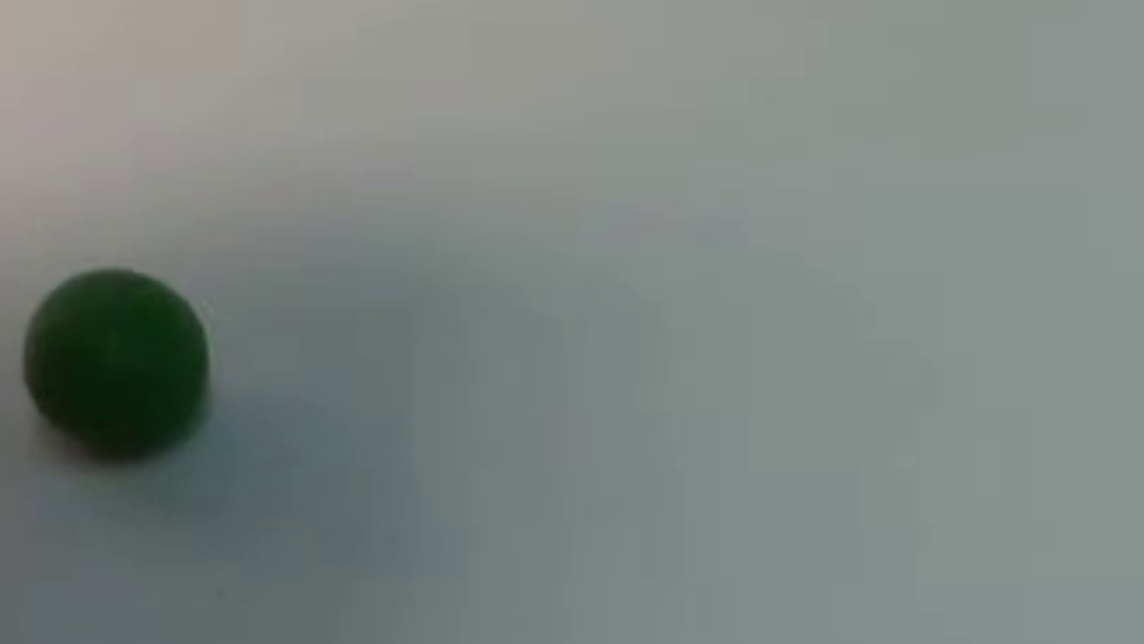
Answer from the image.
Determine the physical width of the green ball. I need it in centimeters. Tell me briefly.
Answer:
About 4.1 cm.
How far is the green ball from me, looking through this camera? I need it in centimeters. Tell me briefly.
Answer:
Looks like 50.2 cm.
